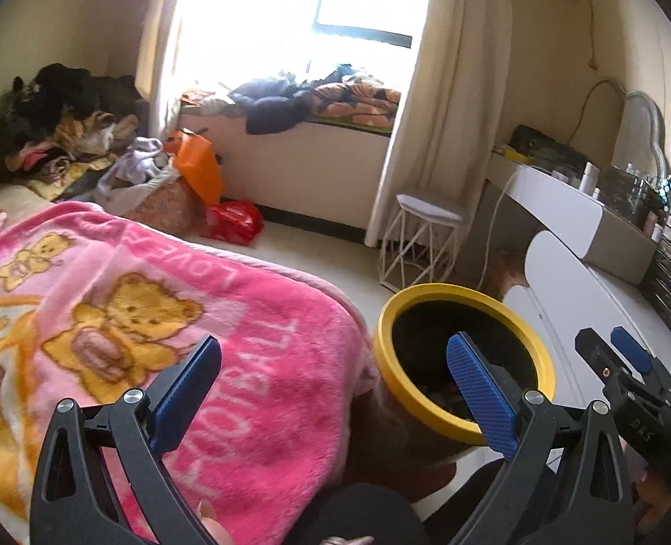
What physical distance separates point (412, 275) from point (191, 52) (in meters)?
2.06

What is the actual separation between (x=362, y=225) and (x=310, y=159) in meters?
0.48

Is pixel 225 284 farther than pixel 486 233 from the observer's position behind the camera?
No

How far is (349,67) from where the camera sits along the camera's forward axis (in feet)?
4.06

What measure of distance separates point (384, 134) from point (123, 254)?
1311mm

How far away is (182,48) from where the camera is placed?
3.728 feet

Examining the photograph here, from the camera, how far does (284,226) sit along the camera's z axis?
66.26 inches

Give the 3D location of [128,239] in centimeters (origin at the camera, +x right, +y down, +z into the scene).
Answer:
(-35.0, -5.2, 37.3)

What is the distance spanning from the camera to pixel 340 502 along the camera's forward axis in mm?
187

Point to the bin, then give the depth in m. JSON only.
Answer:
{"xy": [394, 374], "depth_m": 0.269}

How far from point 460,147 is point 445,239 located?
46.8 centimetres

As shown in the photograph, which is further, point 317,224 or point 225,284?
point 317,224

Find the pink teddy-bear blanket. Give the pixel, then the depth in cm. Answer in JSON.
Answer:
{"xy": [149, 315], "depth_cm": 30.1}

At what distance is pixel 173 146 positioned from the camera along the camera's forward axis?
1268 mm

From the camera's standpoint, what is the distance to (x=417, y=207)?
3.526 feet

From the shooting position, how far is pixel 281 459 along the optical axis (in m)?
0.20

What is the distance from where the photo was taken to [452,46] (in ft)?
2.91

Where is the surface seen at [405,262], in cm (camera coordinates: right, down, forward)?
(38.4, -5.4, 150.2)

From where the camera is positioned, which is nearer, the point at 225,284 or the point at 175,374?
the point at 175,374
